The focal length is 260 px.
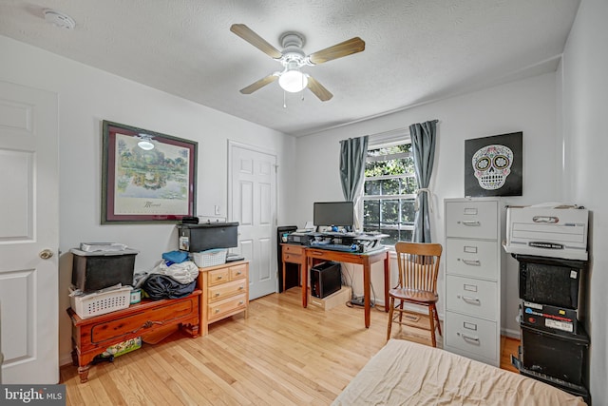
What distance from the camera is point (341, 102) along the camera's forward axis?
3084 millimetres

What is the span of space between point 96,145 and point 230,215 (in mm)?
1587

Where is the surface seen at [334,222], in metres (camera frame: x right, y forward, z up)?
(0.42, 3.55, -0.26)

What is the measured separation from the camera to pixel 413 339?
255 cm

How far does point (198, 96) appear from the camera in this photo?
116 inches

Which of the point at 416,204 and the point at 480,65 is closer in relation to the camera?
the point at 480,65

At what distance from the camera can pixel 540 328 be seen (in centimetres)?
172

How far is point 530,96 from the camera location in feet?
8.30

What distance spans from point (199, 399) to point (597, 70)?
310cm

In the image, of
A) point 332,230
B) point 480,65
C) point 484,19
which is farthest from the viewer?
point 332,230

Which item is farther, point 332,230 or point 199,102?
point 332,230

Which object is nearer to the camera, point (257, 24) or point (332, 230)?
point (257, 24)

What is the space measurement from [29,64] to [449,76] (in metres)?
3.59

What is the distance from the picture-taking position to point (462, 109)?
2.91 meters

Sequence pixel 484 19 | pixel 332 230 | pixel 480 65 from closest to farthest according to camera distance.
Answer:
pixel 484 19, pixel 480 65, pixel 332 230

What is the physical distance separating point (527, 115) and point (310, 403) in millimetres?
3166

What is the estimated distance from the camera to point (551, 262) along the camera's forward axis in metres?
1.71

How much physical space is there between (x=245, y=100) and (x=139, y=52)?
1.12 m

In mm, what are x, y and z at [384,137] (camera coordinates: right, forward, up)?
(1086, 3541, 886)

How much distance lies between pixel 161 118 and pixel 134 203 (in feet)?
3.15

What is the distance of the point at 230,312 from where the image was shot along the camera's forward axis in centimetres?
293

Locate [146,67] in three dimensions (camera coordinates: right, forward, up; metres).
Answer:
(-1.42, 2.37, 1.22)

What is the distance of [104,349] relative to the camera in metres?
2.08
